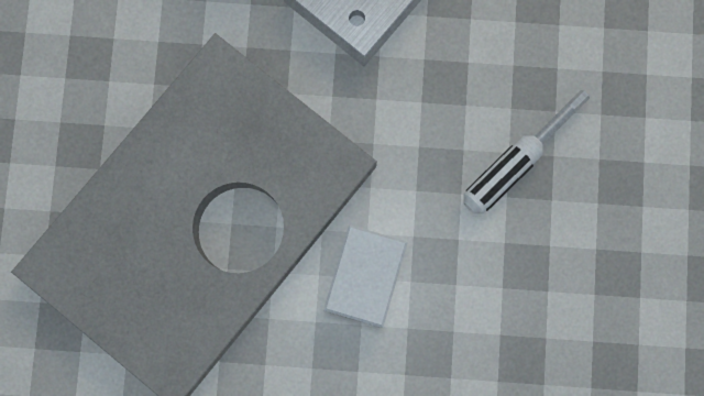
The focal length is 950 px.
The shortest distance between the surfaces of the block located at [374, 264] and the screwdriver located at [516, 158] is 0.032 meters.
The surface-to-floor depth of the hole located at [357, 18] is 0.008 meters.
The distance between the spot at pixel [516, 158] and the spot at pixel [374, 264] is 0.082 meters.
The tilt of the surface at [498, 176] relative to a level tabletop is 8 deg.
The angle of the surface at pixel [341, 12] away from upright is 90 deg.
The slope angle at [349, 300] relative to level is 0 deg.
